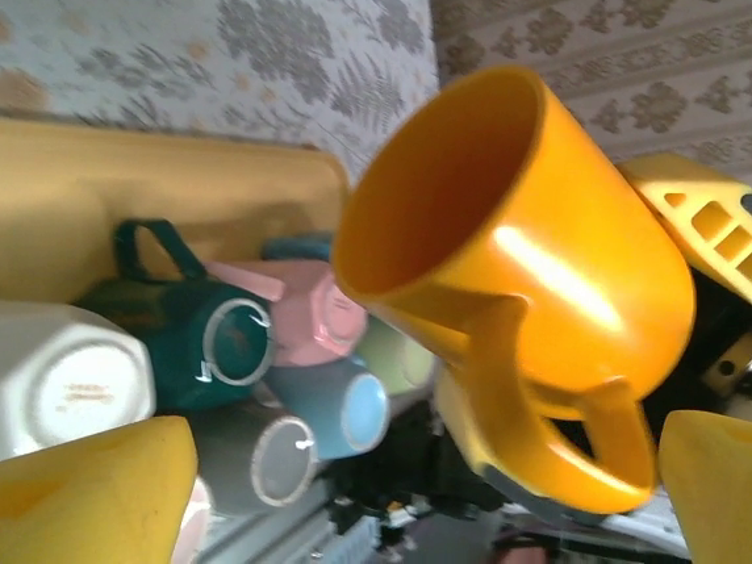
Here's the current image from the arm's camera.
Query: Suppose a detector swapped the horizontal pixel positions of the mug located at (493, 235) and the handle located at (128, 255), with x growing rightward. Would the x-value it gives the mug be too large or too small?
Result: too small
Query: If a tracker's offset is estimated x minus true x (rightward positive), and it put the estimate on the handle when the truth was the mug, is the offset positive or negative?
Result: negative
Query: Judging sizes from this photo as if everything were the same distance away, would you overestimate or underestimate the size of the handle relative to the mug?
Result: underestimate
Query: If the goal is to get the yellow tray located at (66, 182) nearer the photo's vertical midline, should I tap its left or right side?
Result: left
